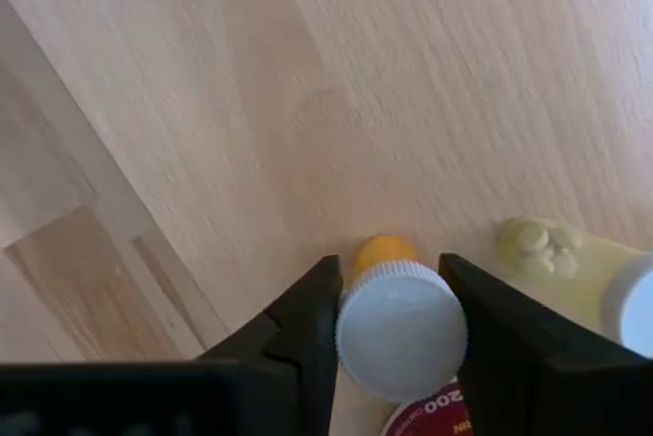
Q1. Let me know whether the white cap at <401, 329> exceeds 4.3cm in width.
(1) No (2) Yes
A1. (1) No

